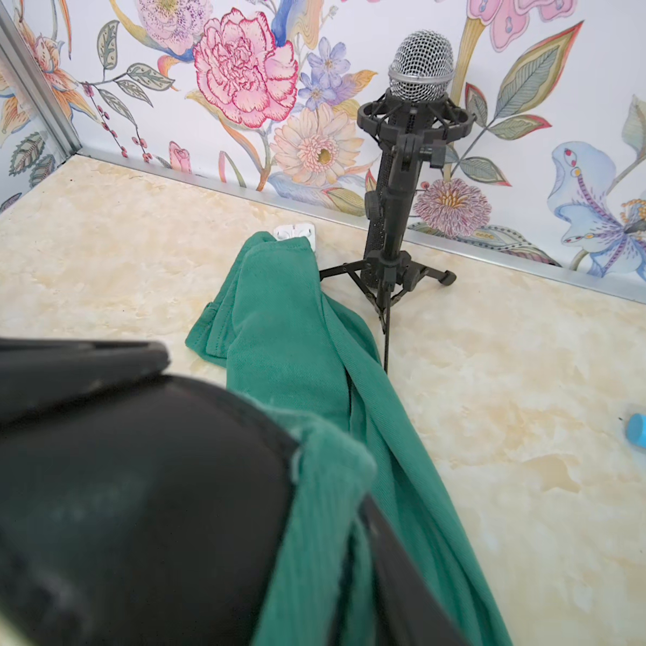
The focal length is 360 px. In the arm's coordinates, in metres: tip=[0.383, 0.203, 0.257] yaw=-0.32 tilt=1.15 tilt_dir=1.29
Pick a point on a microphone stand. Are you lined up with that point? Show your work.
Microphone stand: at (412, 135)
Where the gripper would land if lowered vertically: (320, 589)
Error right in the picture: about 0.081 m
Error up in the picture: about 0.229 m
Picture right, in the arm's axes = (cos(yaw), sin(yaw)) = (cos(-0.32), sin(-0.32)) = (0.949, -0.315)
Picture up, in the arm's axes = (-sin(yaw), cos(yaw)) = (0.315, 0.949)
Move = error right * picture right + error up * picture up = 0.081 * (0.949, -0.315) + 0.229 * (0.315, 0.949) = (0.149, 0.192) m
Goal = tip + move = (0.383, 0.203) + (0.149, 0.192) = (0.532, 0.395) m
Length of the move = sqrt(0.149^2 + 0.192^2) = 0.243 m
Lined up (within 0.02 m)? 0.243 >= 0.02, so no
